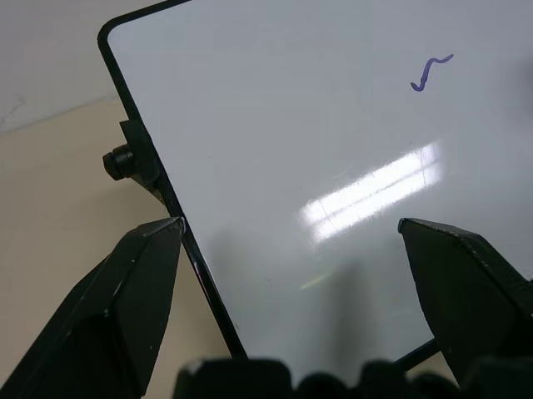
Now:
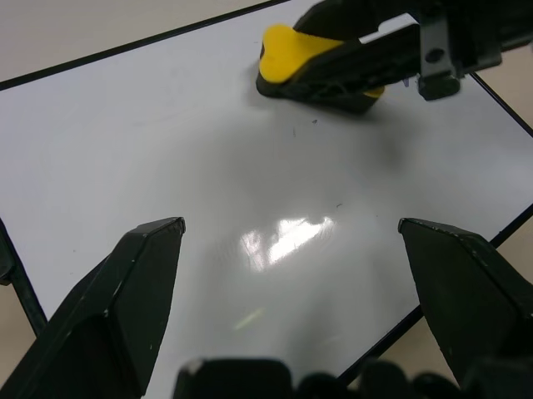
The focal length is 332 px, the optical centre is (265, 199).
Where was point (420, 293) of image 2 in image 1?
on the gripper
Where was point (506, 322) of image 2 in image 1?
on the gripper
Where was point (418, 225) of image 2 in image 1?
on the gripper
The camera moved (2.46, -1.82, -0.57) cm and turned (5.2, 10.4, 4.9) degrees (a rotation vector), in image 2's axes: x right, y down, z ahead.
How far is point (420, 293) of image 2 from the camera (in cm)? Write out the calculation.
In image 1: it moves with the camera, so can't triangulate
Depth by eye ~ 9.3 cm
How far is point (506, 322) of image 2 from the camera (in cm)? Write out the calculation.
In image 1: it moves with the camera, so can't triangulate
Depth by eye ~ 6.3 cm
